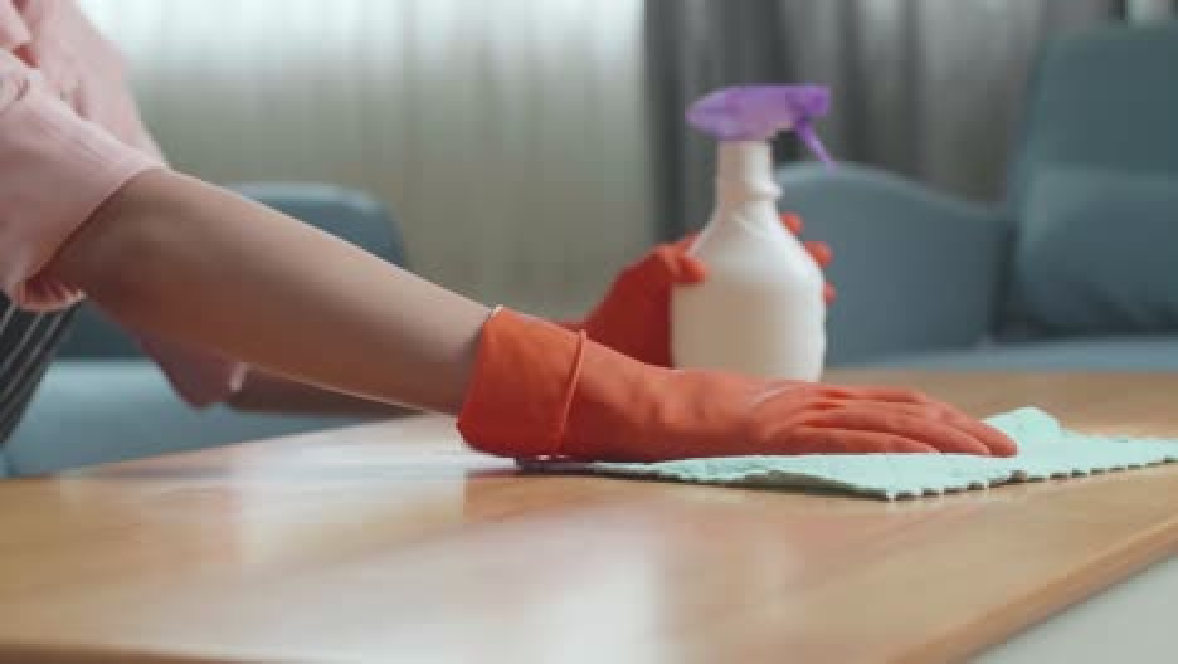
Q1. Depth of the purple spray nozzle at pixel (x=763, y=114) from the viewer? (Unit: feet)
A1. The purple spray nozzle at pixel (x=763, y=114) sits about 8.3 feet away.

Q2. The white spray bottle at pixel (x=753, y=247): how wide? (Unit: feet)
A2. Looks like 0.3 feet.

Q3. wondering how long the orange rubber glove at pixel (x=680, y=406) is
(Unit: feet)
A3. It's about 1.1 feet long.

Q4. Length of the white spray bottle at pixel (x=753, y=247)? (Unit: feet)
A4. I make the white spray bottle at pixel (x=753, y=247) about 0.7 feet.

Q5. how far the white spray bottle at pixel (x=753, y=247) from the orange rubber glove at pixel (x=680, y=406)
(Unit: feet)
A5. Close to 1.5 feet.

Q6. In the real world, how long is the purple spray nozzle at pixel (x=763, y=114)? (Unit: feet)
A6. Roughly 0.3 feet at its longest.

